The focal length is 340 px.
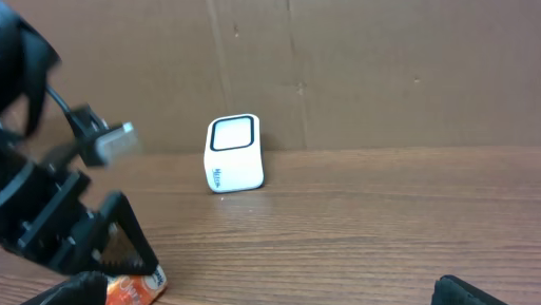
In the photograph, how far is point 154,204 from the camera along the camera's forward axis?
0.547m

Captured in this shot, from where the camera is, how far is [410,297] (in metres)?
0.306

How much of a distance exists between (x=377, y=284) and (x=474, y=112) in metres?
0.358

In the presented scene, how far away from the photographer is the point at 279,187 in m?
0.532

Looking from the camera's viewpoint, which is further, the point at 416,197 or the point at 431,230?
the point at 416,197

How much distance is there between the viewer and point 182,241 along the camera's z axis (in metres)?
0.440

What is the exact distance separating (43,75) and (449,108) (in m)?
0.541

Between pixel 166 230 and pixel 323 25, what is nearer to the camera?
pixel 166 230

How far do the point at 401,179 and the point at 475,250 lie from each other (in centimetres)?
16.4

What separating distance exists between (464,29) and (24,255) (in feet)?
1.888

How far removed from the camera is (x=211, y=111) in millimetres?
685

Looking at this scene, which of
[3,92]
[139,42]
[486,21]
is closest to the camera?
[3,92]

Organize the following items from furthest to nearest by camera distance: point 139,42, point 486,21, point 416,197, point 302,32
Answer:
1. point 139,42
2. point 302,32
3. point 486,21
4. point 416,197

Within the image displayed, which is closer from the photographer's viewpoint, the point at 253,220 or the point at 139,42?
the point at 253,220

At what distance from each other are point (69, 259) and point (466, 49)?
0.555m

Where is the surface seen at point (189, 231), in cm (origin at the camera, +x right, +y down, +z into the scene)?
(-11.0, 10.7, 45.8)

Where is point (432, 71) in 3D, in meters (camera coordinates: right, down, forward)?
(0.251, -0.125, 0.532)

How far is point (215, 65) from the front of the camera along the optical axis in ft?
2.102

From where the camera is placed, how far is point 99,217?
0.796 feet

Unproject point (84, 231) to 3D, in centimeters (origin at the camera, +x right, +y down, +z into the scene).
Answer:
(-13.1, 5.6, 23.8)

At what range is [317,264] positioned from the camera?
14.29 inches

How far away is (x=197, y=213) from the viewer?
0.499m

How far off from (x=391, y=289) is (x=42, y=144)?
36.43 inches
